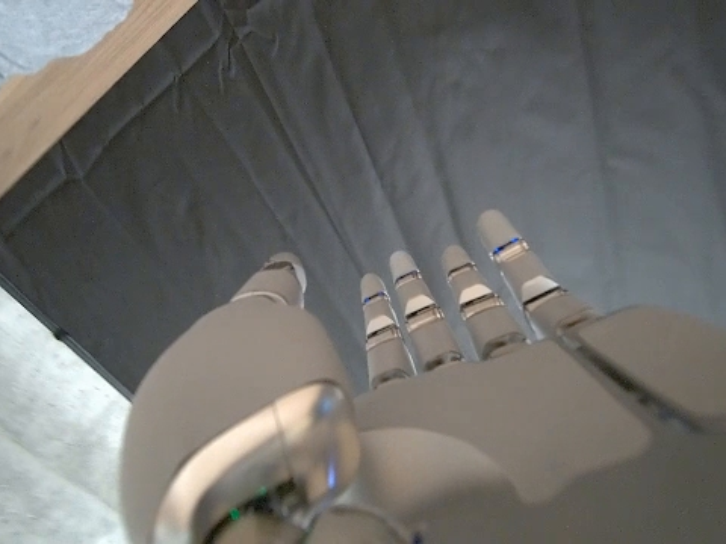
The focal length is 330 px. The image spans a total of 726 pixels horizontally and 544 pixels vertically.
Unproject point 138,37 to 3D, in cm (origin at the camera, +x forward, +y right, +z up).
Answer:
(45.3, -30.3, 28.9)

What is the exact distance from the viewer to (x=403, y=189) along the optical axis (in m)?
0.55

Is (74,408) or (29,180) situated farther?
(74,408)

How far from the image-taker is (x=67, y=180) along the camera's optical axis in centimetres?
61.1

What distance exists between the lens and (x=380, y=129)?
1.684 feet

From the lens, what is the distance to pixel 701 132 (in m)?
0.47

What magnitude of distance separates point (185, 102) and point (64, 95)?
0.15 meters

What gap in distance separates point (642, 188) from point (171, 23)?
712mm

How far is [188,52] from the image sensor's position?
1.619 ft

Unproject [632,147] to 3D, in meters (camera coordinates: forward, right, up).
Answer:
(0.490, 0.376, 0.159)

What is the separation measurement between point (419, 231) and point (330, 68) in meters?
0.26

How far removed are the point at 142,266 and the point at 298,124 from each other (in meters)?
0.44

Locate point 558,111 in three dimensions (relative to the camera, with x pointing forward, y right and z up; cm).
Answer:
(47.9, 26.7, 20.2)

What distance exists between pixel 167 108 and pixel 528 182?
57.2cm

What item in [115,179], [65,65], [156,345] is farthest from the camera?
[156,345]

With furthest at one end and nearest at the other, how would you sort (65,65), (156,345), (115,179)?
1. (156,345)
2. (115,179)
3. (65,65)

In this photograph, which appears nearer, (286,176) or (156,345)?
(286,176)

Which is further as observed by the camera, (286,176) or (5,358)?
(5,358)

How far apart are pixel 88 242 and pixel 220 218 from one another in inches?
12.26

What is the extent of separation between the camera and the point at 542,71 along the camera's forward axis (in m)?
0.46

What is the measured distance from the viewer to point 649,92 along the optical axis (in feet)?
1.51

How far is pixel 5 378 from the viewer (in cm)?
78.3

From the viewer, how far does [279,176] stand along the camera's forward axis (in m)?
0.56
